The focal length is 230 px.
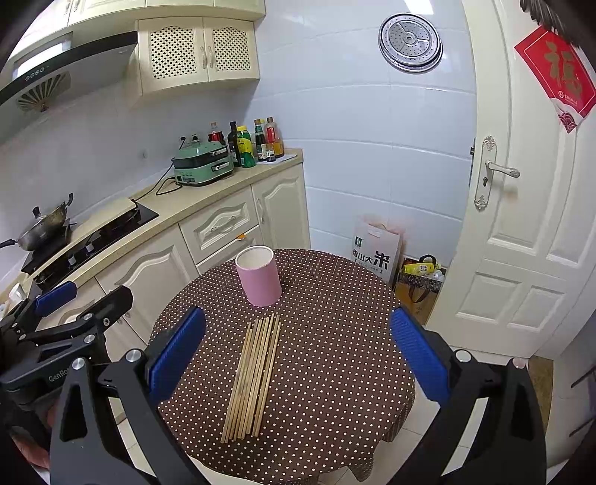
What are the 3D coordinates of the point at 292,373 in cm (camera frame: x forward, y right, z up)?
(34.2, -0.9, -21.6)

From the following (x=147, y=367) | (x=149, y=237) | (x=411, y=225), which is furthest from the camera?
(x=411, y=225)

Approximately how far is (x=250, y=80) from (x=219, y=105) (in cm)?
28.1

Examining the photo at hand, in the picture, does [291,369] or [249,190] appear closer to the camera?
[291,369]

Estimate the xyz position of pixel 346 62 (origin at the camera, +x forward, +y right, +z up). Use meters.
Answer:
(0.809, 0.229, 0.851)

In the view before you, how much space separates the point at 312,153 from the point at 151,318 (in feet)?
3.790

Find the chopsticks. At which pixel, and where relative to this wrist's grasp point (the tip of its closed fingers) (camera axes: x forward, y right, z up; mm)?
(253, 377), offset (207, -76, -188)

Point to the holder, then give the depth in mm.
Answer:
(259,276), 432 mm

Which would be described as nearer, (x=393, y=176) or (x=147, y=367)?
(x=147, y=367)

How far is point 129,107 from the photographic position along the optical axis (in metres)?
0.812

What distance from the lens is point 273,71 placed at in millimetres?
1043

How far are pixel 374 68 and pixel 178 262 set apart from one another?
1.194 metres

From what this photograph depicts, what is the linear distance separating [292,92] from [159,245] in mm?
1019

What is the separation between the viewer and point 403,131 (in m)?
0.849

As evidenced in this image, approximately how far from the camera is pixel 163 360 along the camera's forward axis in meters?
0.069

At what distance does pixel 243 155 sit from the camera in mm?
1146

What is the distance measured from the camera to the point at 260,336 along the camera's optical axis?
1.346 feet

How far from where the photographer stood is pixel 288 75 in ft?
3.319

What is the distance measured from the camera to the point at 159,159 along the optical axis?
1.103 m
